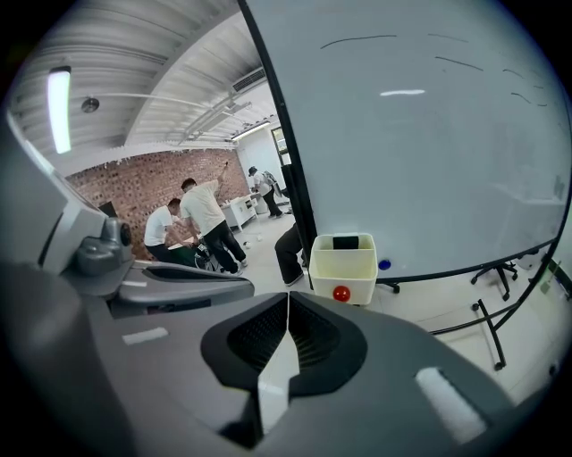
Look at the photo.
Q: Estimate the distance between the camera and the surface at (244, 105). (Unit: feet) Number only.
A: 7.9
Q: What's the z-distance of the surface at (358, 161) from the camera? (Unit: feet) Number only.
A: 0.7
Q: Camera distance of the surface at (233, 214)? (Unit: feet) Number only.
A: 12.0
Q: From this vantage point, how far off is the surface at (198, 137)? (Unit: feet) Number only.
A: 10.5
Q: the surface at (186, 162) vs the surface at (311, 235), which is further away
A: surface at (186, 162)
Q: Depth estimate for the surface at (368, 236), please. (Unit: feet) Number only.
A: 0.8
